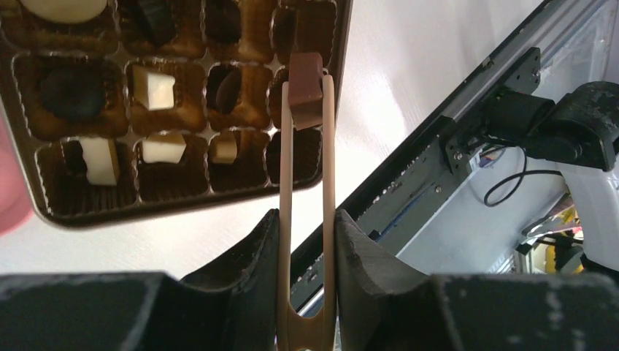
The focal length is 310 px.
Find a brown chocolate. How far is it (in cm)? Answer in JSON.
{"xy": [304, 80], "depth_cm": 14.2}
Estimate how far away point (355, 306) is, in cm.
6.8
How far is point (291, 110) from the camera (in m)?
0.142
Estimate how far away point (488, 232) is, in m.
0.609
